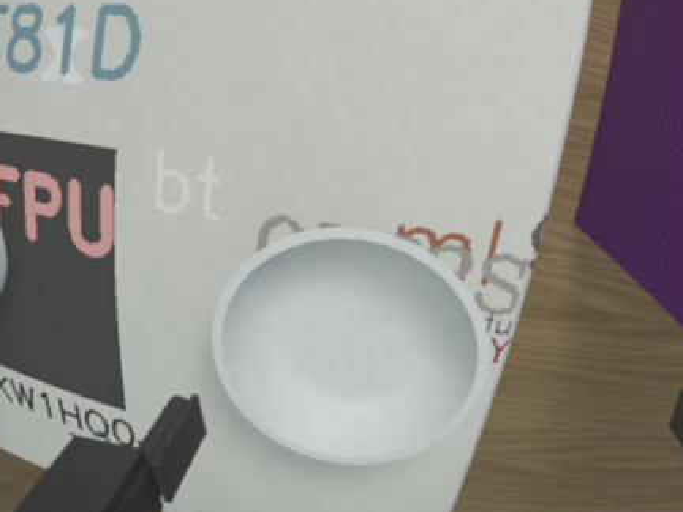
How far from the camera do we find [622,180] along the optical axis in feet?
2.281

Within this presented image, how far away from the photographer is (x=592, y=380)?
1.000 meters

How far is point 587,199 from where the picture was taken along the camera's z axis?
0.830m

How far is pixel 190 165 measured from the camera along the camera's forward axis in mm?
142

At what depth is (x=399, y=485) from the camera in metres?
0.176

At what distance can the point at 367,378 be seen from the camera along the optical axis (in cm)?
15.5

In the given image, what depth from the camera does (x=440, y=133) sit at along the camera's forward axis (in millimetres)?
131

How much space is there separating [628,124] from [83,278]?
2.580ft

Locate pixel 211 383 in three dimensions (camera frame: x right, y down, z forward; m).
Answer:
(-0.046, 0.044, 0.168)

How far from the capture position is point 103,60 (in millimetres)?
134

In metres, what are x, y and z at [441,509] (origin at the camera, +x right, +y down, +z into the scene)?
(0.037, 0.100, 0.179)
